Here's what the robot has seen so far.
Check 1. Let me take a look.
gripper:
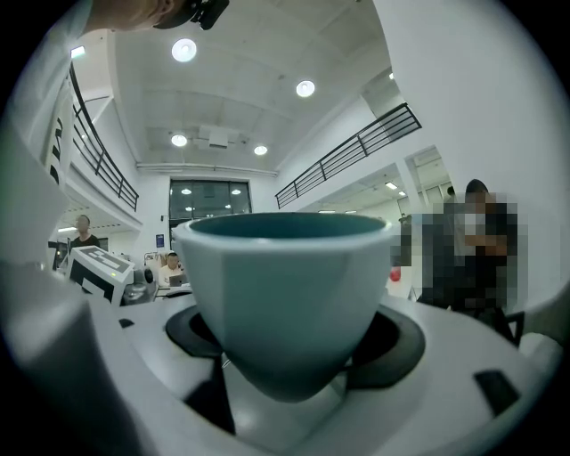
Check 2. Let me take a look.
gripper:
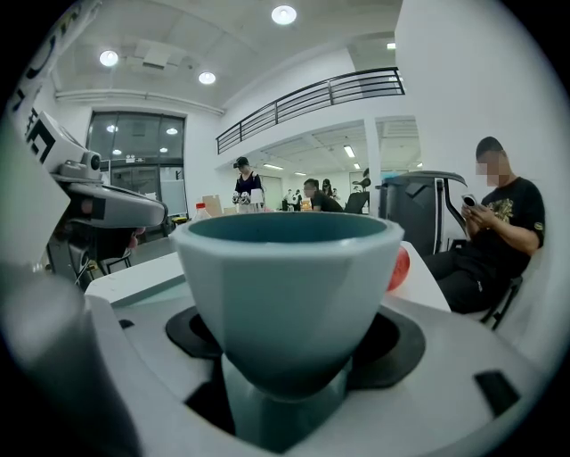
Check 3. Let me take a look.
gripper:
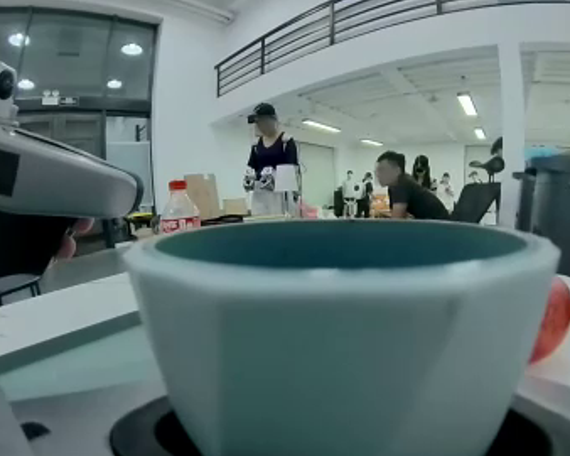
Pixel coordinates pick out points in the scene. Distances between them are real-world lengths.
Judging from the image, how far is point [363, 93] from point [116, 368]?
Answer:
~4.5 m
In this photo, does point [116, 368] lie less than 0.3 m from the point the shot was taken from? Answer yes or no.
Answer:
yes
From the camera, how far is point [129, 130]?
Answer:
~4.9 m
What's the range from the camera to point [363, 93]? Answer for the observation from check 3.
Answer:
~3.8 m
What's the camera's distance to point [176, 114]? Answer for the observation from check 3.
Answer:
~5.0 m
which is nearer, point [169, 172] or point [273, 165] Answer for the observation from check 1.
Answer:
point [169, 172]
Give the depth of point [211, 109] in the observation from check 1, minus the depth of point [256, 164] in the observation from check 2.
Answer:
-2.2 m
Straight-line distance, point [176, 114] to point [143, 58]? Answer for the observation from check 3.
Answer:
~1.4 m
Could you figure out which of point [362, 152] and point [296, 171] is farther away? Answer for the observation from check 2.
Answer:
point [296, 171]
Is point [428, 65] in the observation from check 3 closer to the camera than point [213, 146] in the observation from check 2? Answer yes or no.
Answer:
yes
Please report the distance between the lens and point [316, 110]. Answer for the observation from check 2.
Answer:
~2.4 m
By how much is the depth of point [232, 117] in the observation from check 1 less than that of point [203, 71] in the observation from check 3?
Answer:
1.4 m
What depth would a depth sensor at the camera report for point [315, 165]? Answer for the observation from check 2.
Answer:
~5.5 m
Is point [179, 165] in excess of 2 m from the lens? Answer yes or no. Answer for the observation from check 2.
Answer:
yes
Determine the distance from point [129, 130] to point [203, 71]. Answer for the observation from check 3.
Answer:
~2.0 m
